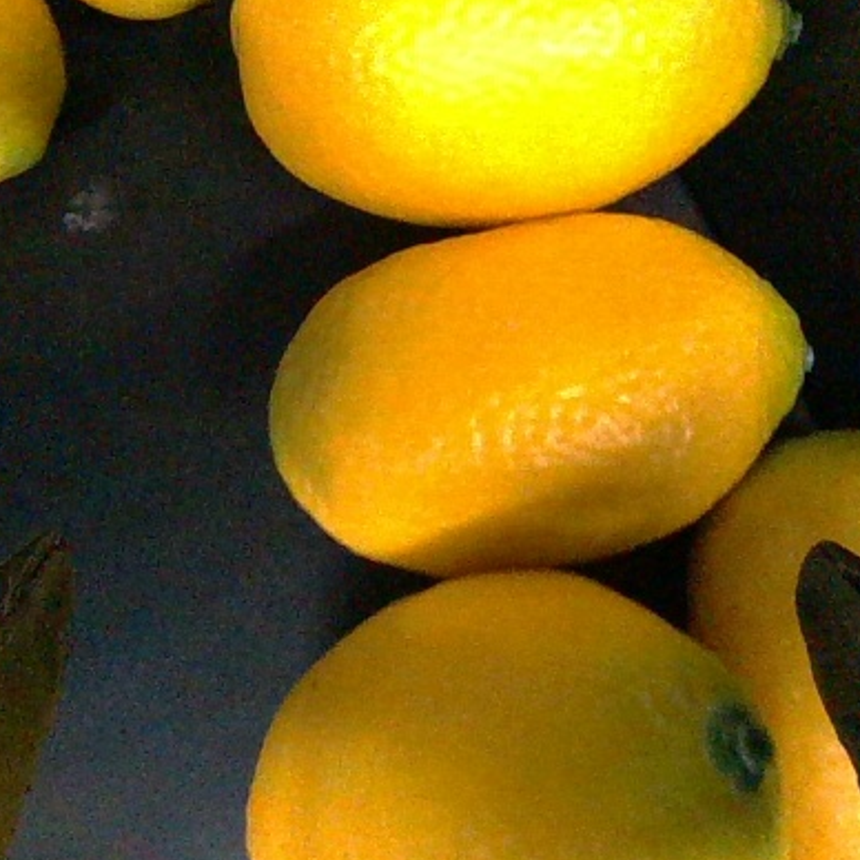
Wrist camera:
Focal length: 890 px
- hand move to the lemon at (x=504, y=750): 0.8 centimetres right, then 1.5 centimetres down, then 1.3 centimetres back
